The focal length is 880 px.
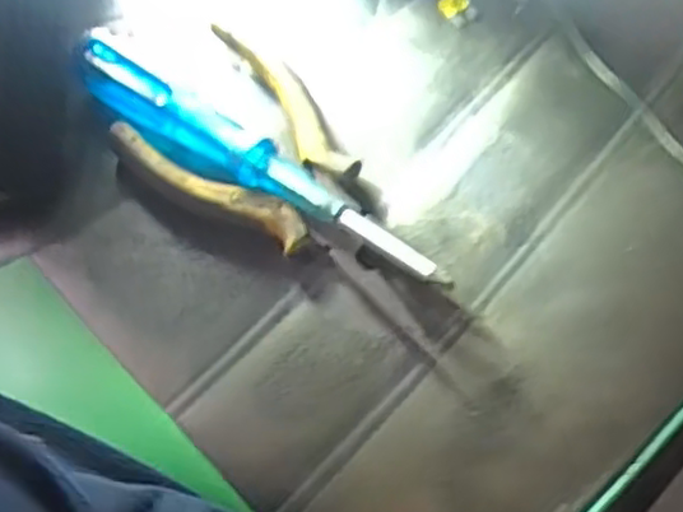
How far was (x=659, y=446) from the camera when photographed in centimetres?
34.1

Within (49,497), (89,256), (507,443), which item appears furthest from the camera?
(89,256)

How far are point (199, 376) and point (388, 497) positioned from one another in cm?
8.9

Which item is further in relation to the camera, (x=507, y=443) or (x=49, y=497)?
(x=507, y=443)

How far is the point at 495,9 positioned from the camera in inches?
15.62

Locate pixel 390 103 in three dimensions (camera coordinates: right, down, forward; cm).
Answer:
(2.2, -6.8, 39.1)

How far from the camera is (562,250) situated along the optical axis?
357mm

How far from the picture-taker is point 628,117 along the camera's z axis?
14.62 inches

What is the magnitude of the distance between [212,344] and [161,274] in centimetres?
3.7

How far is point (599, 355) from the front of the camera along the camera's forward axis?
1.129ft

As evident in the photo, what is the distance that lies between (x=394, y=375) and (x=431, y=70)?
13.9cm

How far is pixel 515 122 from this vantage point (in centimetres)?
37.4

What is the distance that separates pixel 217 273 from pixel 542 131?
15.0 centimetres

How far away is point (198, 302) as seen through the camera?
1.184 ft

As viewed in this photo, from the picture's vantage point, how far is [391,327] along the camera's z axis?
34.6 centimetres

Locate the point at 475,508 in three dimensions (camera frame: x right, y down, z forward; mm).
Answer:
(53, 99, 343)

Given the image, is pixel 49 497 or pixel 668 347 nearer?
pixel 49 497

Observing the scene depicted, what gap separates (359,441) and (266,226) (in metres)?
0.093

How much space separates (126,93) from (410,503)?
208 mm

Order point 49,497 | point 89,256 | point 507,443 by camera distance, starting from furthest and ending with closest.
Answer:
point 89,256
point 507,443
point 49,497

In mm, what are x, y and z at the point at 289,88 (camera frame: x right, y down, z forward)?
(-22, -73, 380)

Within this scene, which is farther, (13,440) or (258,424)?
(258,424)

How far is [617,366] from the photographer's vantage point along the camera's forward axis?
34.5 centimetres
